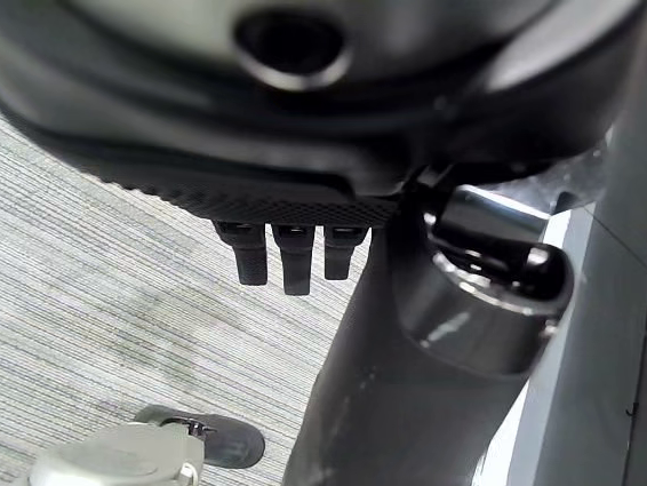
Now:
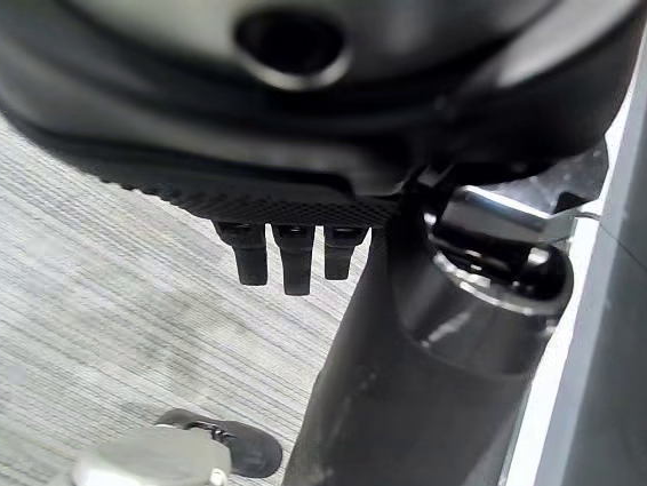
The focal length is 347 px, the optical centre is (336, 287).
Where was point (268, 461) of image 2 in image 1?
[249, 452]
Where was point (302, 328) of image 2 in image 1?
[280, 318]
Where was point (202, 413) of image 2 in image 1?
[181, 408]
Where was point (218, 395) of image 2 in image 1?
[197, 389]
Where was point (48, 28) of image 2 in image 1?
on the gripper
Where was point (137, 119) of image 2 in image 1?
on the gripper
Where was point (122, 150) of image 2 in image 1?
on the gripper
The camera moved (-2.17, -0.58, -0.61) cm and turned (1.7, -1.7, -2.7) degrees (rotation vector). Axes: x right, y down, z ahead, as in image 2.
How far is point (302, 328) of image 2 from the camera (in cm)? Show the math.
In image 1: (280, 318)
Lens distortion: small
Corrected for the turn = (280, 318) rotated by (-1.7, 1.7, 2.7) degrees = (289, 326)
Parallax in x = 289 − 302 = -13 px
Pixels from centre = 289 − 336 = -47 px
Depth = (focal length × move right − pixels from centre × move ahead) ÷ parallax = (347 × (-2.17) − (-47) × (-0.61)) ÷ (-13) = (-752.99 − 28.67) ÷ (-13) = -781.66 ÷ (-13) = 60.1 cm
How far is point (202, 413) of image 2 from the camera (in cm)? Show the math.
In image 1: (181, 408)
Lens distortion: small
Corrected for the turn = (181, 408) rotated by (-1.7, 1.7, 2.7) degrees = (186, 411)
Parallax in x = 186 − 202 = -16 px
Pixels from centre = 186 − 336 = -150 px
Depth = (focal length × move right − pixels from centre × move ahead) ÷ parallax = (347 × (-2.17) − (-150) × (-0.61)) ÷ (-16) = (-752.99 − 91.5) ÷ (-16) = -844.49 ÷ (-16) = 52.8 cm
